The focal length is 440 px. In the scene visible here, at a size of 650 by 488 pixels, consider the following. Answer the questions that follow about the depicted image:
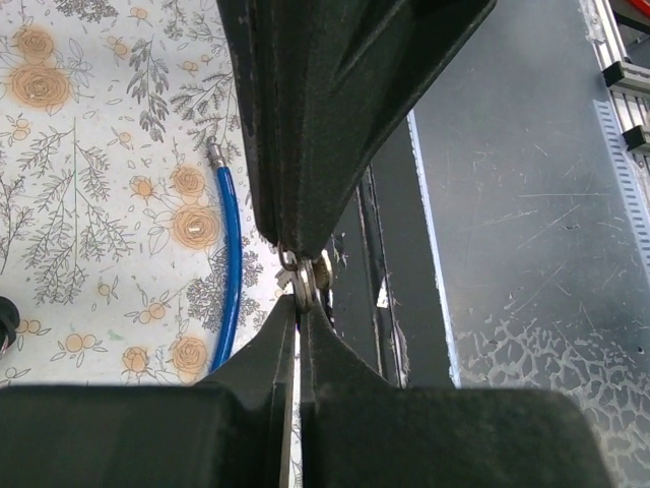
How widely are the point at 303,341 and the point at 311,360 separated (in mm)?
15

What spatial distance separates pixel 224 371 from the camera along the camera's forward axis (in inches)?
3.30

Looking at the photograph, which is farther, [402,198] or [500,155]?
[500,155]

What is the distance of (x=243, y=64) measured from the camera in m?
0.081

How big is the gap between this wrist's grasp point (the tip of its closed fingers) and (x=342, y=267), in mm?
263

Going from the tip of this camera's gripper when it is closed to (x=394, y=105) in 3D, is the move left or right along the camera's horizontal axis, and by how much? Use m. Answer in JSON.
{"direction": "right", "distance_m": 0.025}

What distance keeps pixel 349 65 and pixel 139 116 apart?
34.4cm

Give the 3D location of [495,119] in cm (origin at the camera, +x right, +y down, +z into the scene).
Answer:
(21.5, -15.7, 56.2)

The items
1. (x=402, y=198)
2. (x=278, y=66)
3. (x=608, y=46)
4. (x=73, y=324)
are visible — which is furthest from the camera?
(x=608, y=46)

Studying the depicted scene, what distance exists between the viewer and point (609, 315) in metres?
0.537

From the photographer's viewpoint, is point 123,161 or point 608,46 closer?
point 123,161

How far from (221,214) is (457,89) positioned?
1.142ft

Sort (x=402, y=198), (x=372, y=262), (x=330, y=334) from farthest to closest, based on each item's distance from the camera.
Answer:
(x=402, y=198), (x=372, y=262), (x=330, y=334)

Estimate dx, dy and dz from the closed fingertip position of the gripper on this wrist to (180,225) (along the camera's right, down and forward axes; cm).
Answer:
(-11.3, -3.6, 21.3)

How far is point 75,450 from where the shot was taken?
30mm

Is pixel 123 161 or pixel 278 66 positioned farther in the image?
pixel 123 161

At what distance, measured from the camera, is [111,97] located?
370 mm

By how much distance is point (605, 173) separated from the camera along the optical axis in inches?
24.54

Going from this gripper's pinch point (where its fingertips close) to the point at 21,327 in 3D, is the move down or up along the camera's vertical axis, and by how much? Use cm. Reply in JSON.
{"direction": "down", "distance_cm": 3.9}

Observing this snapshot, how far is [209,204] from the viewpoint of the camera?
0.378m

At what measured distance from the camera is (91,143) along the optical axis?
35.2 cm

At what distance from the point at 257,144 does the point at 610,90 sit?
0.790m

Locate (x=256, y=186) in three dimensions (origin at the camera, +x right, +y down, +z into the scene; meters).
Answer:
(-0.015, -0.012, 0.093)

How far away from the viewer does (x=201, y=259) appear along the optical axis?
0.360 m

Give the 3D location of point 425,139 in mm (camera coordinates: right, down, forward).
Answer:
(113, -118, 501)

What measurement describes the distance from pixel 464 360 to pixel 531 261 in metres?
0.158

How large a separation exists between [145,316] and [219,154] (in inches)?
6.06
